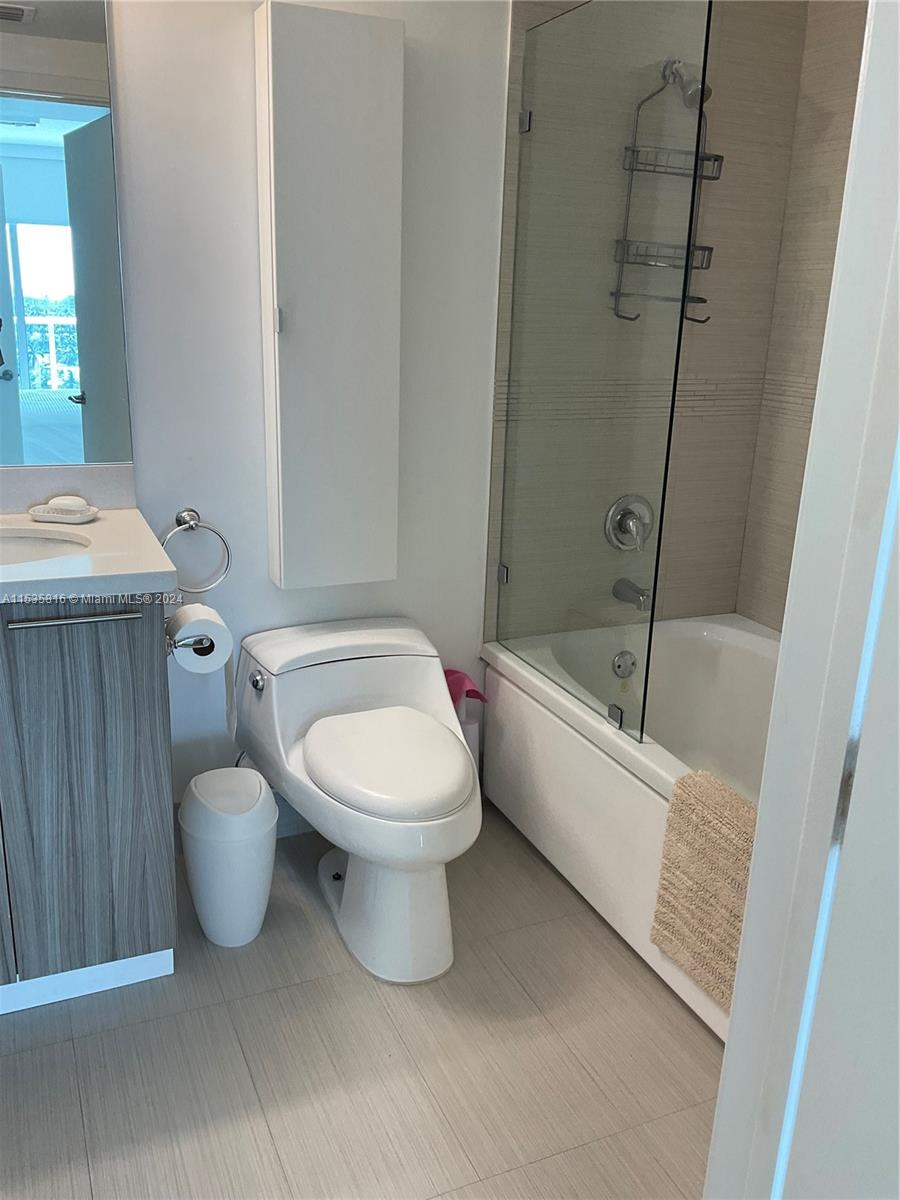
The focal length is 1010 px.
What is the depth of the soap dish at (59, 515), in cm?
220.7
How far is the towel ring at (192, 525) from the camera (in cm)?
240.2
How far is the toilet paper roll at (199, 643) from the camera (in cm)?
201.8
